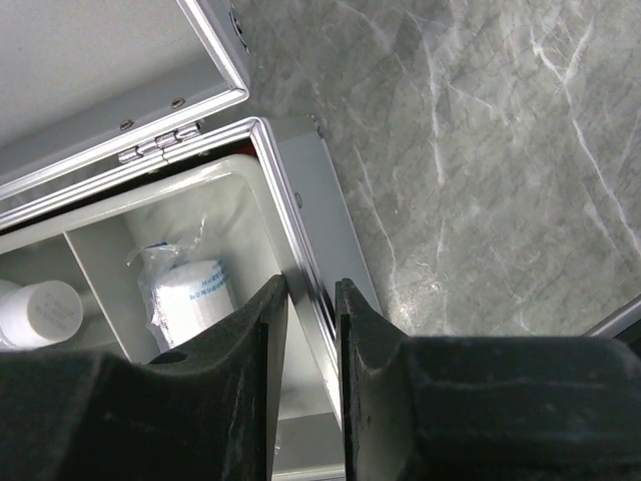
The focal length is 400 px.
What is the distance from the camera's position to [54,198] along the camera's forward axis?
144mm

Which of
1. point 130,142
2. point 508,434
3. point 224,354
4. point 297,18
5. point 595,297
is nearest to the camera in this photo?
point 508,434

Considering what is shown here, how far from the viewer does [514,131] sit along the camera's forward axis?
0.22m

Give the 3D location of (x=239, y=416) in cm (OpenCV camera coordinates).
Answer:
(-1.5, 3.0, 6.5)

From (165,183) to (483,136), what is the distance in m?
0.18

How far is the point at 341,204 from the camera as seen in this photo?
0.23 m

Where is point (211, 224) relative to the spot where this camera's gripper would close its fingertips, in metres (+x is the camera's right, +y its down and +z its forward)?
(-0.050, -0.023, 0.032)

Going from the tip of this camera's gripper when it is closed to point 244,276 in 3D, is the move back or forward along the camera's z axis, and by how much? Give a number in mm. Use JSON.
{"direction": "forward", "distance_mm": 37}

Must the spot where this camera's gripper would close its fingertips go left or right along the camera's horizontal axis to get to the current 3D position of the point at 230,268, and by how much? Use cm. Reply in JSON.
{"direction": "left", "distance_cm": 4.3}

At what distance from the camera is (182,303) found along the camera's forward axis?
0.542 feet

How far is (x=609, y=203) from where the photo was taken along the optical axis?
22.9 cm

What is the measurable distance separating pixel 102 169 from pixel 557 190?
23.4 centimetres

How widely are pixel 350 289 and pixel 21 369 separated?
0.10 meters

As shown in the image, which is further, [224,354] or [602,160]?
[602,160]

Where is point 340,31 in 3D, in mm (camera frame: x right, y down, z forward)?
(7, -116, 219)

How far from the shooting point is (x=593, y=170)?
0.22m

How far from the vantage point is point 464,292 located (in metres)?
0.26

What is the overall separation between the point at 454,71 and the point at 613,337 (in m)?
0.20

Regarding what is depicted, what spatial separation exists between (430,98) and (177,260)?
0.16 meters

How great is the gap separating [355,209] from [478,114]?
90 millimetres

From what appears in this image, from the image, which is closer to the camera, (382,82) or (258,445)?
(258,445)

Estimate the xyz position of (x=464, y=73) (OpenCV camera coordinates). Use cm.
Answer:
(7.6, -9.1, 21.8)

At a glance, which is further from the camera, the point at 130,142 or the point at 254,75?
the point at 254,75

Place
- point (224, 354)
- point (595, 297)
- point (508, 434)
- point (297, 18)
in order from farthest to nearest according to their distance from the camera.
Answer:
point (595, 297), point (297, 18), point (224, 354), point (508, 434)

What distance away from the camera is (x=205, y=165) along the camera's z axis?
0.13 meters

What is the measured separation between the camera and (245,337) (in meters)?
0.09

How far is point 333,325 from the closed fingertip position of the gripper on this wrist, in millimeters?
17
